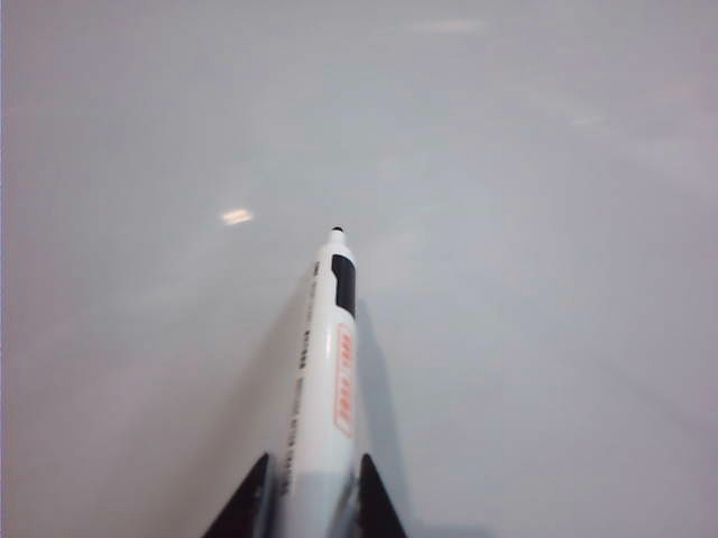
<question>How far does the camera sit from the surface at (138,303)? (Unit: cm) Roughly is fine. Number only.</question>
<answer>28</answer>
<question>Checking: how far is the surface at (249,521) from my camera right now? (Unit: cm) Roughly is fine. Number only.</question>
<answer>8</answer>
<question>How far is it from the surface at (138,303) over to the surface at (249,521)? (Unit: cm) Roughly is fine. Number only.</question>
<answer>23</answer>
